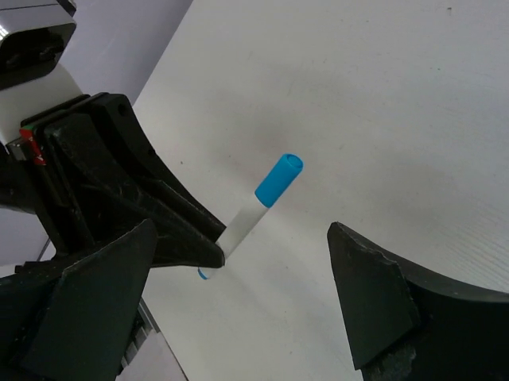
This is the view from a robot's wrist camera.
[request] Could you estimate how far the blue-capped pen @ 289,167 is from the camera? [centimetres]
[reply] 14.9 centimetres.
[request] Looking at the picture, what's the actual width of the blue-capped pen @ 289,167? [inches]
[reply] 0.5 inches.
